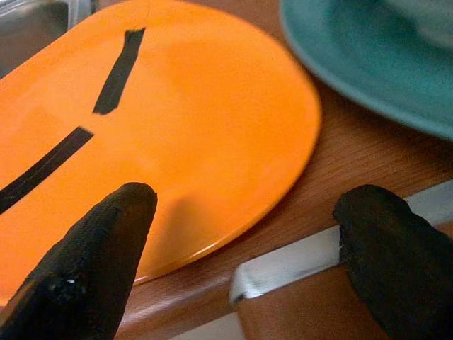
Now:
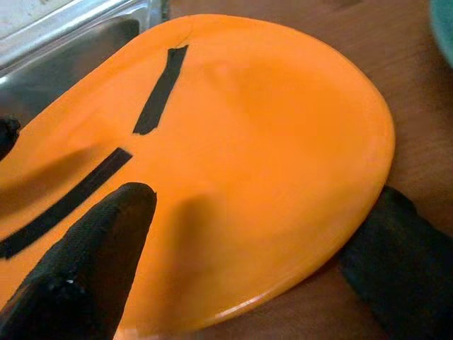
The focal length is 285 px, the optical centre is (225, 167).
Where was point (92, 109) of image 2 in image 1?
[28, 79]
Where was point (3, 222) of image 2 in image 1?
out of view
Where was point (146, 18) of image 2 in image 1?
[77, 3]
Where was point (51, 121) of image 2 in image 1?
out of view
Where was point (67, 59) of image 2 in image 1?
out of view
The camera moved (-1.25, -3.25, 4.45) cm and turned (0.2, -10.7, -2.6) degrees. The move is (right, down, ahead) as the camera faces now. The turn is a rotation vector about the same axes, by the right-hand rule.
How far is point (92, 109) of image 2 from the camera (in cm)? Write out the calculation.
In image 1: (28, 79)
Lens distortion: small
With the camera's turn undone = (28, 79) rotated by (-0.2, 10.7, 2.6) degrees = (102, 82)
Disparity in y = 82 − 109 = -27 px
Pixels from centre = 82 − 167 = -85 px
Depth = (focal length × move down − pixels from centre × move ahead) / disparity = (285 × (-3.25) − (-85) × 4.45) / (-27) = (-926.25 − (-378.25)) / (-27) = -548 / (-27) = 20.3 cm
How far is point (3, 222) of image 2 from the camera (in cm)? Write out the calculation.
In image 1: out of view, so can't triangulate
Depth by eye ≈ 16.2 cm
